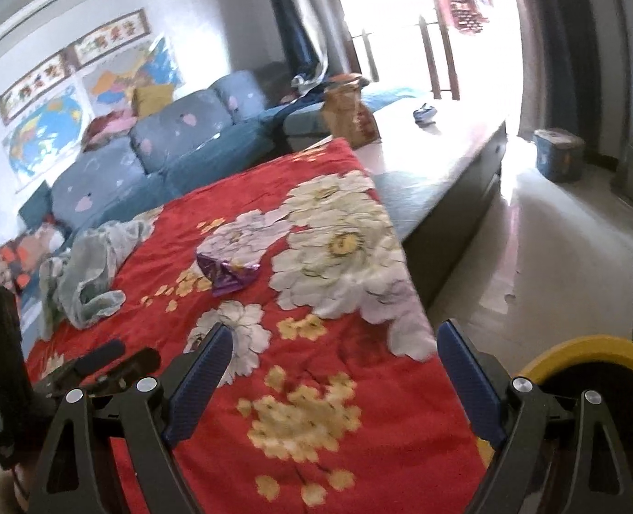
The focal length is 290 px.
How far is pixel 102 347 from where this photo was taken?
20.8 cm

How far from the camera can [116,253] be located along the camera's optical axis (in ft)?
1.576

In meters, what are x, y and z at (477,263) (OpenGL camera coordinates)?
(0.608, -0.028, -0.963)

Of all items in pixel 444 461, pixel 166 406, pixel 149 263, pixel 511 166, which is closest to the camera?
pixel 166 406

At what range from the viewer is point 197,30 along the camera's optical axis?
7.124 ft

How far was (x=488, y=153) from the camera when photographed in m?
0.886

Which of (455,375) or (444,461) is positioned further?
(444,461)

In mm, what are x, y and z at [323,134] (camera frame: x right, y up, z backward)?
(37, 798, -1736)

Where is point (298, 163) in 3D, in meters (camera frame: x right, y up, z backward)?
(-0.038, 0.196, -0.576)

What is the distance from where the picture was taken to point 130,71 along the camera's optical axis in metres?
1.926

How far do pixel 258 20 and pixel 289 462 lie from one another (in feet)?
12.505

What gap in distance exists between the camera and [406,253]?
0.566 metres

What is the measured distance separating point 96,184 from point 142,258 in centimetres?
216.1

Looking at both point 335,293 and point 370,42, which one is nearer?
point 335,293

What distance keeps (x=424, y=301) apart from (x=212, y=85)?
2.899m

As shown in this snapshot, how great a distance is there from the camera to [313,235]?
0.356m

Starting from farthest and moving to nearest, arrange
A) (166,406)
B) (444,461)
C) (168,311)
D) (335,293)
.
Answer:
(168,311) > (335,293) > (444,461) > (166,406)

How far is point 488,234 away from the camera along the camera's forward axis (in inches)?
41.44

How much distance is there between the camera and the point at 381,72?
87.65 inches

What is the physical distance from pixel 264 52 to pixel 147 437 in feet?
12.069

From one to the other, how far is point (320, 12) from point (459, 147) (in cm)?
226.7

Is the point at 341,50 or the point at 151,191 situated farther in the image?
the point at 341,50

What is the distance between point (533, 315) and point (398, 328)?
818 mm
